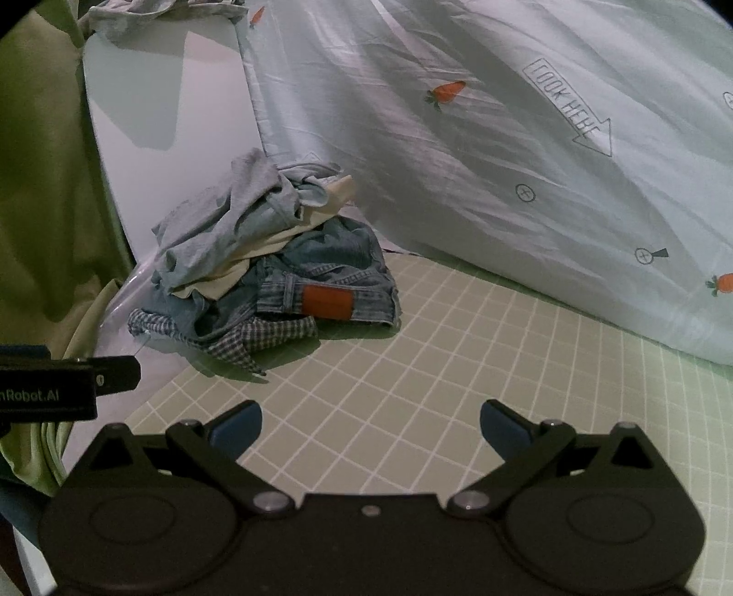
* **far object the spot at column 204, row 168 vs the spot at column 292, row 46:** spot at column 204, row 168
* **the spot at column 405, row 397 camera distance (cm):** 37
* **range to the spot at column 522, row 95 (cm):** 33
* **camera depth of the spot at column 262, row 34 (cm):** 51
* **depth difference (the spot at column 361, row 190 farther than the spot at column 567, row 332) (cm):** 17
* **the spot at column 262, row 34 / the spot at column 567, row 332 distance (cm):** 81
